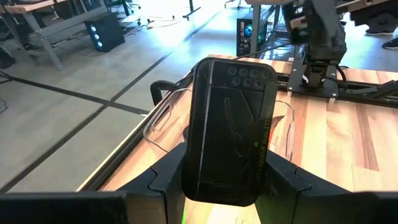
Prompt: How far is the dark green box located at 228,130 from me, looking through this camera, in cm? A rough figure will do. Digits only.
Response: 8

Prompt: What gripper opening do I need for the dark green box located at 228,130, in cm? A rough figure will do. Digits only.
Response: 3

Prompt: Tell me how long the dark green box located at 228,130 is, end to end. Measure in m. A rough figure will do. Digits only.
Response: 0.06

